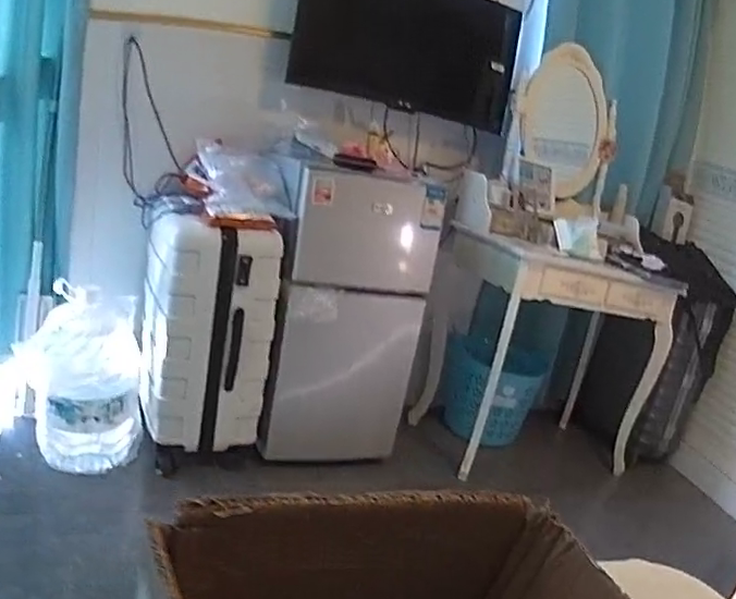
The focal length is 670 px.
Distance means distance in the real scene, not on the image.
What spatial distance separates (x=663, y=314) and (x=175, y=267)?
1.547m

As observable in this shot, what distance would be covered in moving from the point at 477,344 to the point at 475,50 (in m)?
0.938

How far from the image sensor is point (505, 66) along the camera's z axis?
2.042 meters

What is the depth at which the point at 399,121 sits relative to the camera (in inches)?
79.44

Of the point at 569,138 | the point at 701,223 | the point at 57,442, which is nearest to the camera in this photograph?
the point at 57,442

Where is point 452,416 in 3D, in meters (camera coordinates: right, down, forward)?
(0.285, 0.377, 2.217)

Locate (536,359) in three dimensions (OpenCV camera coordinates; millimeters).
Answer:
(585, 185, 2283)

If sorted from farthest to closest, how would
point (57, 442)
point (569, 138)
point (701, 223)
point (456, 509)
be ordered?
point (701, 223) > point (569, 138) > point (57, 442) > point (456, 509)

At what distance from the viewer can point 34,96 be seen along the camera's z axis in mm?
1646

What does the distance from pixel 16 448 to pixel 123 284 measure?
55.7 centimetres

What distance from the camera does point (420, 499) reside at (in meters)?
0.336

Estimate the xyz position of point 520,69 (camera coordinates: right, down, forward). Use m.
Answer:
(0.530, -0.773, 2.113)

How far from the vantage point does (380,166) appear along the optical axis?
1761 millimetres

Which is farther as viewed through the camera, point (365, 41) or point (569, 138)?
point (569, 138)

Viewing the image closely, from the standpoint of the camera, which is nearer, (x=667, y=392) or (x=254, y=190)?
(x=254, y=190)

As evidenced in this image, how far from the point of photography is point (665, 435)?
2321 mm

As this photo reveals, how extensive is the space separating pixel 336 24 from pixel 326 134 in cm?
33.2

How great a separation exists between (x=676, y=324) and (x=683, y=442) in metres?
0.555

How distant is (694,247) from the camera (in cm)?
243.0

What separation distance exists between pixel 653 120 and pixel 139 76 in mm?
1773

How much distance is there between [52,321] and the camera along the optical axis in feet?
4.867

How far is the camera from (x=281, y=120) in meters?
1.885
